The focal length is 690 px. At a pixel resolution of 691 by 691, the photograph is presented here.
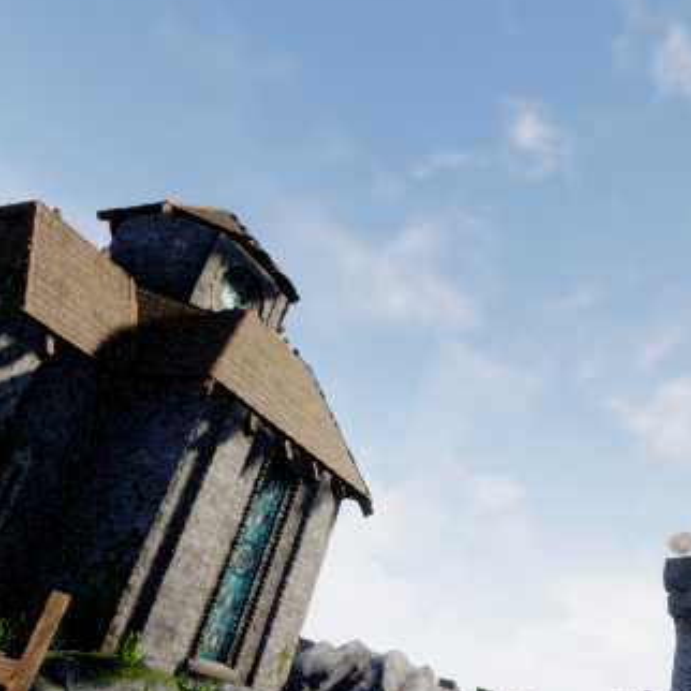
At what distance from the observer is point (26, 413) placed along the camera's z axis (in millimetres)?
15019

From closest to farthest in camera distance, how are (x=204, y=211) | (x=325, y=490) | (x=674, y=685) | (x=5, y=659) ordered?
(x=5, y=659), (x=325, y=490), (x=204, y=211), (x=674, y=685)

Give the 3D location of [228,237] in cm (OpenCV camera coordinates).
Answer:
(-334, -303, 2099)

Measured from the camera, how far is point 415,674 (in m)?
18.6

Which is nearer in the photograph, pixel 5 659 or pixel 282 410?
pixel 5 659

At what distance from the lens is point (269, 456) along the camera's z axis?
54.1 feet

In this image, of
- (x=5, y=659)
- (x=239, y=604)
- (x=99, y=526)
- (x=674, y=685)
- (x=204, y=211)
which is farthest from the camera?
(x=674, y=685)

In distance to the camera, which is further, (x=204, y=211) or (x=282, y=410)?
(x=204, y=211)

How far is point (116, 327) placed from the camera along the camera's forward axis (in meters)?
17.3

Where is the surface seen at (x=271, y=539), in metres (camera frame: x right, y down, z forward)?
(-1.78, 4.88, 16.76)

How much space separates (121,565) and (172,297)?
26.2 feet

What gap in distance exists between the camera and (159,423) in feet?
50.4

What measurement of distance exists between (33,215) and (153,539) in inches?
318

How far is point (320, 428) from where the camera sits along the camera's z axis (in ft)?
61.4

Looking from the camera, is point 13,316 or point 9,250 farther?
point 9,250

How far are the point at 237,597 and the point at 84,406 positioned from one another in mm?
5606

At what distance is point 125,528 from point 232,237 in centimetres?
973

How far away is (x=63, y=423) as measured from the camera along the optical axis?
1568cm

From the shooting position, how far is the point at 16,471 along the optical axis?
1474 cm

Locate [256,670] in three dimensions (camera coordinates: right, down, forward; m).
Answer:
(-2.08, 7.76, 15.79)

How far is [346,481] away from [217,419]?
15.3 ft

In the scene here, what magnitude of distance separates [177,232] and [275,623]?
11264 mm

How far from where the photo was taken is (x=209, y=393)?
14444 mm
